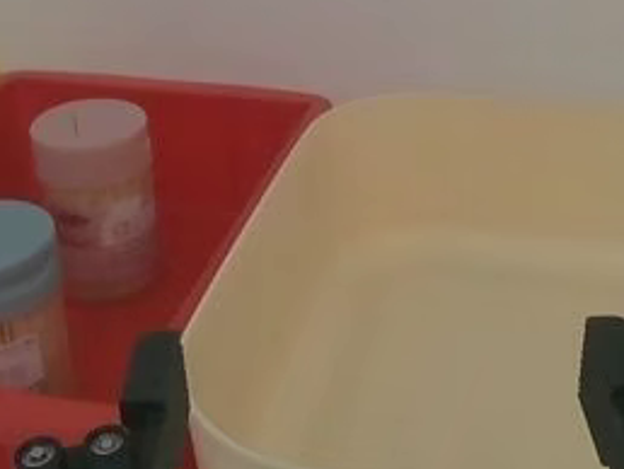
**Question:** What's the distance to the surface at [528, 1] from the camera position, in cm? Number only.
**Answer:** 49.1

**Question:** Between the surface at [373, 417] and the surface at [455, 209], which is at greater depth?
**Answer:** surface at [455, 209]

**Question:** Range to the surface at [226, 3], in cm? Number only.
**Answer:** 53.1

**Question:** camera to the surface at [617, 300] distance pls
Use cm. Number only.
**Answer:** 43.7

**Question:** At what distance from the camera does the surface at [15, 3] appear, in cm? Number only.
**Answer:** 56.1

